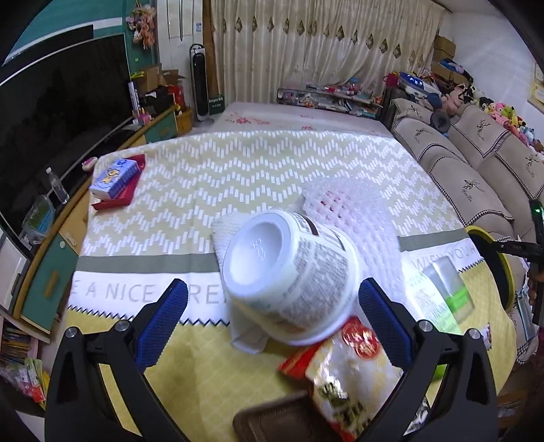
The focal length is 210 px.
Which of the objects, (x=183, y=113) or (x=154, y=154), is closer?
(x=154, y=154)

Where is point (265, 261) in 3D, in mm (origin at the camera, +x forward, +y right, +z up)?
(110, -3, -20)

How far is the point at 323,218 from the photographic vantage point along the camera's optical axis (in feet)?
0.56

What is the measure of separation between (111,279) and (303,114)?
2185 mm

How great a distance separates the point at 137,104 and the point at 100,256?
1773 mm

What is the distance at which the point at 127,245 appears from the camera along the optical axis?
206 millimetres

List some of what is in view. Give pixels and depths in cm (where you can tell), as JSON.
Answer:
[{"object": "yellow-patterned worktop", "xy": [204, 177], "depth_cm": 29.0}, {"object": "overturned white noodle tub", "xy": [289, 272], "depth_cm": 9.8}, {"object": "white cloth", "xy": [228, 231]}]

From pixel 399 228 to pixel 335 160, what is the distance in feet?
0.52

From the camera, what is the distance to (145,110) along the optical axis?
137.3 cm

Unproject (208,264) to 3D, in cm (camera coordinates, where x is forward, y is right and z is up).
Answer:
(20.0, -6.2, -4.0)

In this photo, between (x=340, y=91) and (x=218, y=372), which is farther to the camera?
(x=340, y=91)

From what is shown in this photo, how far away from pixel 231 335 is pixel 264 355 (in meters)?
0.03

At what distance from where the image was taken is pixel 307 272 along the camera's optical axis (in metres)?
0.10

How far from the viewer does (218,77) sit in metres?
2.13

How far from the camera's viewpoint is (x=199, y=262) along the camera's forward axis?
0.20 metres

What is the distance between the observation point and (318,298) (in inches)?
4.04

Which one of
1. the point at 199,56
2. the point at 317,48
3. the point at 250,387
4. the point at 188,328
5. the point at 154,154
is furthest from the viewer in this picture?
the point at 317,48

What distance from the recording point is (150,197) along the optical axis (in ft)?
0.84
